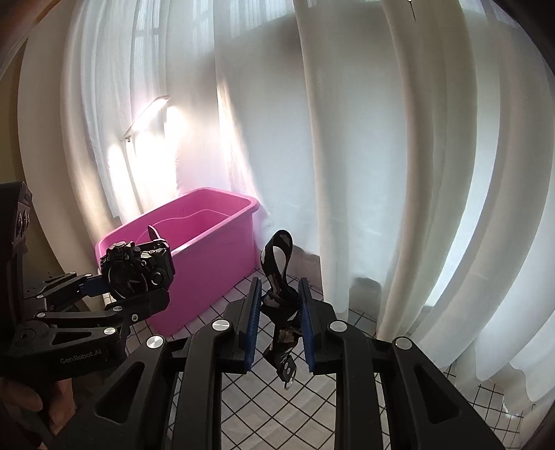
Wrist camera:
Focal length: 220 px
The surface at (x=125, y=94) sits 20.3in from the camera.
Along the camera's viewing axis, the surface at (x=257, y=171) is 16.3in out.
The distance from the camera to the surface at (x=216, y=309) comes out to 17.5in.
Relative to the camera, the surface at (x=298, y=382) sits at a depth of 11.4in.
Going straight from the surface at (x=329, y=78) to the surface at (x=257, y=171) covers 9.5in.
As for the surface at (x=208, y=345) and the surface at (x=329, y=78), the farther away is the surface at (x=329, y=78).
